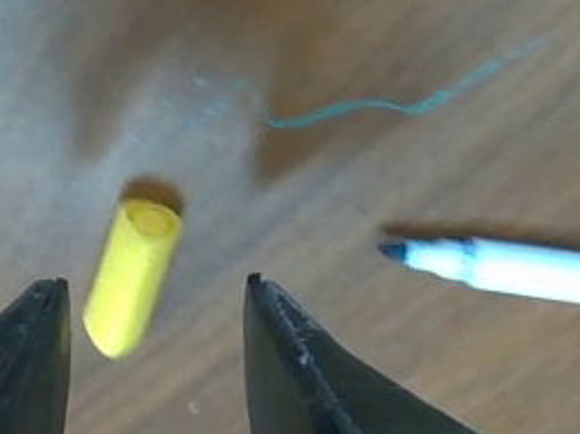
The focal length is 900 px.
### To get the yellow cap at <148, 228> more centred, should the arm rotate the camera a bit right?
A. yes
B. no
B

### Which vertical rule-of-thirds line is the yellow cap at <148, 228> nearer to: right or left?
A. right
B. left
B

